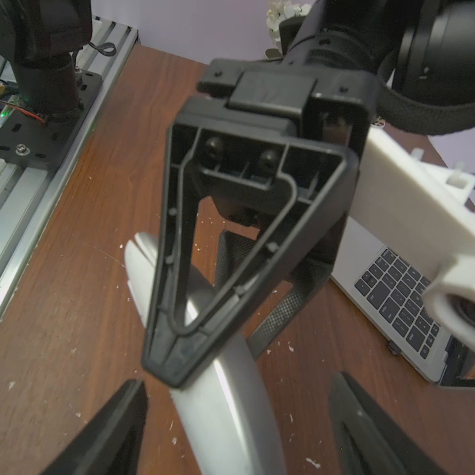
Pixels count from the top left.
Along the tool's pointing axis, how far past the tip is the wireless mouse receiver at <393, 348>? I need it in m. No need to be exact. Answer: around 0.15 metres
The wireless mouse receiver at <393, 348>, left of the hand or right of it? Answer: right
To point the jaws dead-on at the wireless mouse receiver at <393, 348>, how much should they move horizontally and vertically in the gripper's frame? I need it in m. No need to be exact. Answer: 0.18 metres right, then 0.14 metres down
